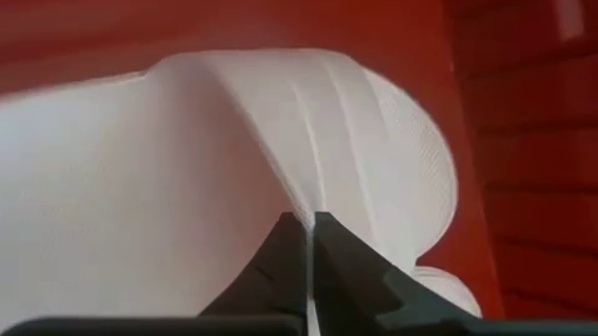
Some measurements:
**Question:** What's the z-distance of point x=587, y=69 from the camera in centimeters?
**Answer:** 17.5 cm.

**Question:** How far apart are point x=283, y=30 and point x=507, y=116 in real space, point to point in centimeters?
**Answer:** 11.8 cm.

**Question:** How far into the scene is point x=55, y=16, counting from the camera in centimeters?
**Answer:** 13.9 cm.

**Question:** Estimate the true distance between point x=55, y=16 and point x=587, y=69. I need it in centimeters.
**Answer:** 20.9 cm.

**Question:** I'm checking: point x=83, y=69 further than 21 cm from the camera?
**Answer:** No.

**Question:** I'd like to know how much farther point x=507, y=116 is than point x=319, y=226 from where the camera is. I need it in centimeters.
**Answer:** 11.7 cm.

**Question:** How far away from the viewer does point x=267, y=6 sit in centimeters?
**Answer:** 17.9 cm.

**Question:** Say the depth of point x=283, y=30. I need it in centimeters.
**Answer:** 18.2 cm.

